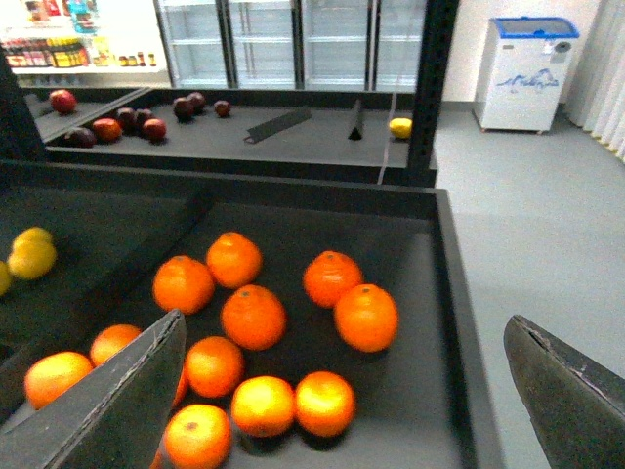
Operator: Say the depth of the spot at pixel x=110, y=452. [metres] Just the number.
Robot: 0.069
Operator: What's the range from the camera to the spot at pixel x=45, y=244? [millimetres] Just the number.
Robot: 750
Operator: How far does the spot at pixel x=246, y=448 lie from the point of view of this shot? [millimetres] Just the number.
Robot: 437
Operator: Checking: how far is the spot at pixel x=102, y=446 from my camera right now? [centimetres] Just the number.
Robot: 6.7
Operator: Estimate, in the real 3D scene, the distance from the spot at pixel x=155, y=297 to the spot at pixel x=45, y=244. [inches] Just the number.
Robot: 11.8
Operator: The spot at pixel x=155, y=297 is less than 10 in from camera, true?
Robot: nope
